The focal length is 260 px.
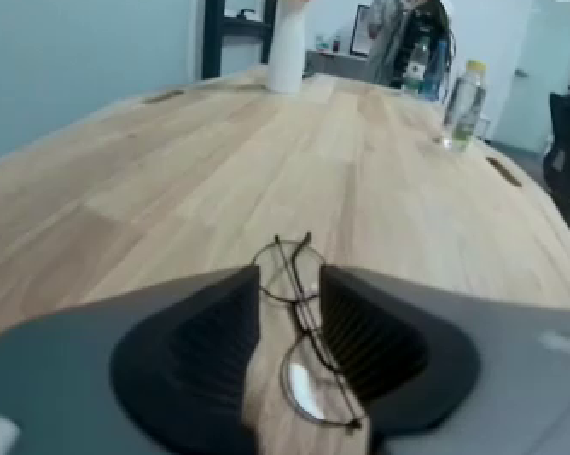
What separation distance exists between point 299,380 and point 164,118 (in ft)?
1.354

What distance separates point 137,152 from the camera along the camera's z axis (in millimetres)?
288

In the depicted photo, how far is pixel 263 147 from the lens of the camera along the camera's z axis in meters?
0.338

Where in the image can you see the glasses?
(316, 377)

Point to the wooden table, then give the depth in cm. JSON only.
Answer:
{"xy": [255, 161], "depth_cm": 30.8}

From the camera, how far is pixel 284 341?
0.153m

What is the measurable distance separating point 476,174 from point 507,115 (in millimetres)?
3657

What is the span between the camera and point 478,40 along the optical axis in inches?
82.26

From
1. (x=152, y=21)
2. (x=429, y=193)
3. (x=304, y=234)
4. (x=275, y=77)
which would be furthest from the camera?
(x=152, y=21)

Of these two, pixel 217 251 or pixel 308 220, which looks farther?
pixel 308 220

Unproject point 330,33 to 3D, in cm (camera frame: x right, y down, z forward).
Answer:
(55.8, -230.0, 244.9)

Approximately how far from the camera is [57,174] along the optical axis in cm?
22.9

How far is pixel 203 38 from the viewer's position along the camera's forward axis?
99.2cm

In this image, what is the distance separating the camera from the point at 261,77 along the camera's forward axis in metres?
0.716

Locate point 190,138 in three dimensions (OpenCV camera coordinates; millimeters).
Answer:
(-135, -118, 332)

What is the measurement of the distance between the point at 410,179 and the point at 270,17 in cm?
205.4

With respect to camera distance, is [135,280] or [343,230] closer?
[135,280]

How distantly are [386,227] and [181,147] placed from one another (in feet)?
0.865

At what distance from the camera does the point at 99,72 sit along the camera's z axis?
1.999ft
